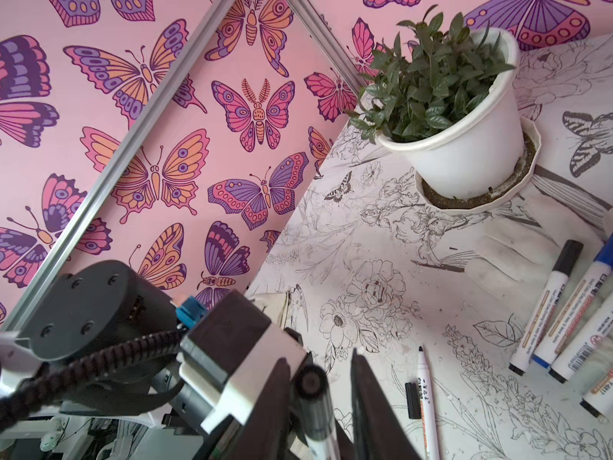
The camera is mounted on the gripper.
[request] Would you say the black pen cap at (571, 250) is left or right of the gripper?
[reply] Right.
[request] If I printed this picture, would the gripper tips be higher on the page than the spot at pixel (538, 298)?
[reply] No.
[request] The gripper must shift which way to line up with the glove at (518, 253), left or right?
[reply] Right.
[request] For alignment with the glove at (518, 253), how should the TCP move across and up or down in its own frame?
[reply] 9.0 in right; 2.9 in down.
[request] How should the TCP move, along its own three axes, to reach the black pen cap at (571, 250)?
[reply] 9.9 in right; 1.9 in down; 6.3 in forward.
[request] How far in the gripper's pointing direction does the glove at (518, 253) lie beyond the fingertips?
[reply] About 7.6 in.
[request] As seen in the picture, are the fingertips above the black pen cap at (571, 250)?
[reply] No.
